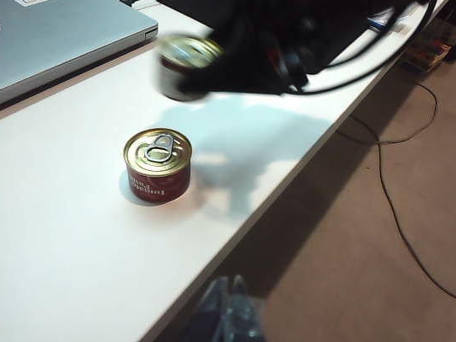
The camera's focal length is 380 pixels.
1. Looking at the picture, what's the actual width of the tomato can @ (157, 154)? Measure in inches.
1.9 in
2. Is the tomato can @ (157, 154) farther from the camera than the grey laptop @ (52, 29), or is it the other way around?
the grey laptop
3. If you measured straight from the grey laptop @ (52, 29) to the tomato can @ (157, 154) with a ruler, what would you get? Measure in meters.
0.247 m
